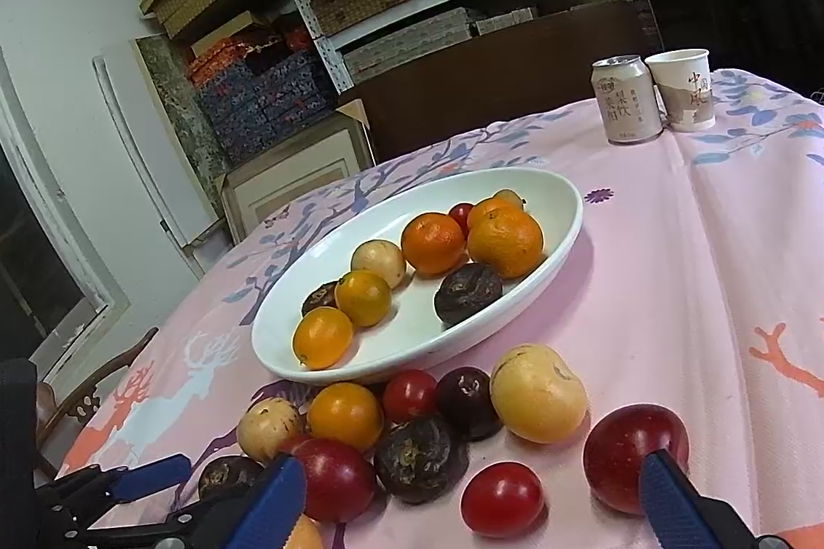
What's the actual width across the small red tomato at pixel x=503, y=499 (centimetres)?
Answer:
3.2 centimeters
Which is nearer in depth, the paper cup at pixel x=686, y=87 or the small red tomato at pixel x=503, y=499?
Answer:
The small red tomato
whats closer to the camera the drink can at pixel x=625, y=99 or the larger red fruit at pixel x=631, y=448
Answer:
The larger red fruit
